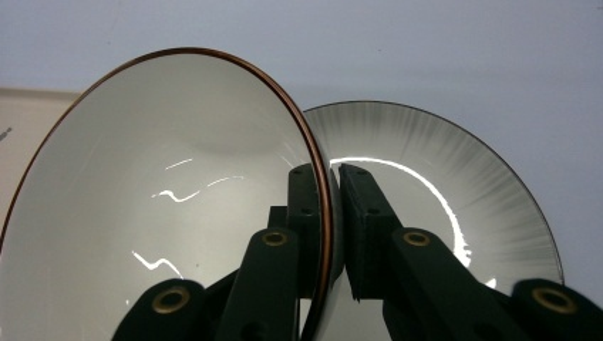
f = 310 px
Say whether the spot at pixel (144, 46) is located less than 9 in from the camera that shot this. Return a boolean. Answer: false
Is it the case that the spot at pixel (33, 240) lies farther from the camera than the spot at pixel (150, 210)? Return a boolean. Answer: false
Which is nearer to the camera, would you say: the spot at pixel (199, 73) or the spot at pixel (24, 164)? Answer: spot at pixel (199, 73)
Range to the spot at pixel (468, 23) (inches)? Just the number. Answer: 9.0
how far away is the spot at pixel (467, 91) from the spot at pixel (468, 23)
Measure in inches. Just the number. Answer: 2.5
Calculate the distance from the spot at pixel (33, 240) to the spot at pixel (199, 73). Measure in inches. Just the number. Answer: 4.3
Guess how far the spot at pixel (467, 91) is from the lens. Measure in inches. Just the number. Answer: 8.2
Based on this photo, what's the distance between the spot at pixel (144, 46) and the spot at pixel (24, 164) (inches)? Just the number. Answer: 5.9
